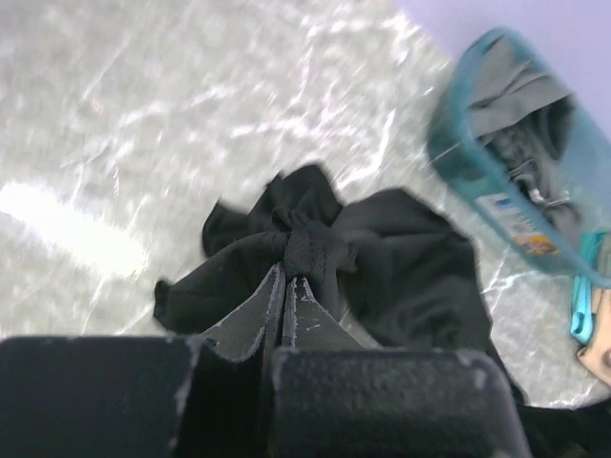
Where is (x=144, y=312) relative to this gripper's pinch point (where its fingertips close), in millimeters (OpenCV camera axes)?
(-123, 48, 151)

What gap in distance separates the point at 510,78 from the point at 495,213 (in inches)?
6.95

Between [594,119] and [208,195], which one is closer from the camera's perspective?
[208,195]

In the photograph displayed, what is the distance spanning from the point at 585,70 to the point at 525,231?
9.75 inches

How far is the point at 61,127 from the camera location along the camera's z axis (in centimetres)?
30.0

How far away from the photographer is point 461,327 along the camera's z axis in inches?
15.05

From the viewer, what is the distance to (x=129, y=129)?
32.5 centimetres

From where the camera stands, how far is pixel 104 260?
0.295 m

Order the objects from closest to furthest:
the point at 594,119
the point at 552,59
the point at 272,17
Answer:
the point at 272,17 < the point at 552,59 < the point at 594,119

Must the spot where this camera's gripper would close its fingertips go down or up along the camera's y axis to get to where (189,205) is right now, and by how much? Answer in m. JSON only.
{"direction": "up", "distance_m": 0.041}

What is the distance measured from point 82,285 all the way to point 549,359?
0.594 meters

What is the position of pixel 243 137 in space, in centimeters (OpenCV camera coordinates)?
(-6.0, -9.4, 37.5)

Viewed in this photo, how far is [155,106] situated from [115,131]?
1.70 inches

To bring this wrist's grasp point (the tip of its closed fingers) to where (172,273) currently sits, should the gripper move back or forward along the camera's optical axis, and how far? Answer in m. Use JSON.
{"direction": "forward", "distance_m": 0.167}

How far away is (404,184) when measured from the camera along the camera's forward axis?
1.531 feet

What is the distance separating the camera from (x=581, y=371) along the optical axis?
55.9cm

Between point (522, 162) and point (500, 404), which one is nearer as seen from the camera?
point (500, 404)

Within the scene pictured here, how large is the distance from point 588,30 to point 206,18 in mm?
472

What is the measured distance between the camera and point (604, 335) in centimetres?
54.9

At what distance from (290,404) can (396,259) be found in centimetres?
34.2

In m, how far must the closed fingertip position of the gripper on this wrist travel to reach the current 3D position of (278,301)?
0.042

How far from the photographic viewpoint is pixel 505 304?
510 millimetres

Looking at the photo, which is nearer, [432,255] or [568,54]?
[432,255]

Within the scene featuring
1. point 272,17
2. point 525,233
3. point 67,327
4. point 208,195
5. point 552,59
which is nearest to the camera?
point 67,327

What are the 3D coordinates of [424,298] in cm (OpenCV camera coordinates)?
(12.1, 6.7, 37.5)

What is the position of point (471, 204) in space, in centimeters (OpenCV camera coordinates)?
(22.7, -3.6, 50.6)

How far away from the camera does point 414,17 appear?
1.780 feet
